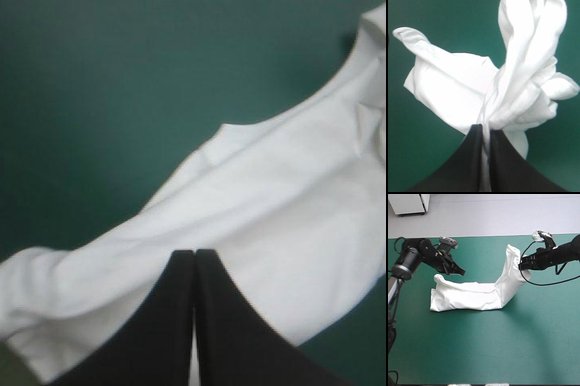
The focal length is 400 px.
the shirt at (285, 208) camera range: 273 mm
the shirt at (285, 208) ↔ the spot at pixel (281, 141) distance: 46 mm
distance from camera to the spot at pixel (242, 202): 263 mm
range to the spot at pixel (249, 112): 281 mm
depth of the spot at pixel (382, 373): 285 mm
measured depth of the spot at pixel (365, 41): 284 mm
